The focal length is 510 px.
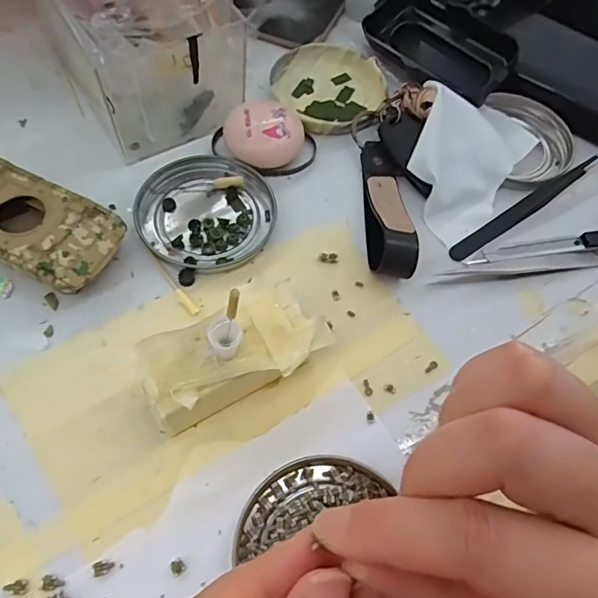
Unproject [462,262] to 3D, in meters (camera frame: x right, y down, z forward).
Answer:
(0.096, -0.021, 0.300)

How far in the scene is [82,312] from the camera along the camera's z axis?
0.27m

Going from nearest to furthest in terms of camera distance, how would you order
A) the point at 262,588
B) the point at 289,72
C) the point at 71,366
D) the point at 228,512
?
1. the point at 262,588
2. the point at 228,512
3. the point at 71,366
4. the point at 289,72

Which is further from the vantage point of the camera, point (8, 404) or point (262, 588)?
point (8, 404)

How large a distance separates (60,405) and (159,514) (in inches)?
2.82

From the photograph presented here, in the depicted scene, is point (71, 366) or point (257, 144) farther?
point (257, 144)

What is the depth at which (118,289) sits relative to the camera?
0.28 metres

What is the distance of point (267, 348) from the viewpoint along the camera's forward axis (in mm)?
232

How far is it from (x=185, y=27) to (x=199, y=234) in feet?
0.47

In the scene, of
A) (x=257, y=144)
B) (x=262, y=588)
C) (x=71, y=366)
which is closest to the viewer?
(x=262, y=588)

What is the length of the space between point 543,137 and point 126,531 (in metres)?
0.35

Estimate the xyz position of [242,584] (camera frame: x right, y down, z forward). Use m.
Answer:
(-0.016, 0.079, 0.142)

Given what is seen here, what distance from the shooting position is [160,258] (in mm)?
286

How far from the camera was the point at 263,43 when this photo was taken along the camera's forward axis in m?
0.37

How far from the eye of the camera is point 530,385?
126mm

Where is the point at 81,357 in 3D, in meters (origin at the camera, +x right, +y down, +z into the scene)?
(-0.110, 0.029, 0.259)

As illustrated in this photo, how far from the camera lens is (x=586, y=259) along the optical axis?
0.31 m

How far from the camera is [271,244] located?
29.9 centimetres

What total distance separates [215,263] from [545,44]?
281 millimetres

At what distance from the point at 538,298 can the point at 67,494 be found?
0.26 meters

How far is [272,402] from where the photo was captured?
25.4 centimetres

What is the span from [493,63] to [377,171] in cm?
12.0
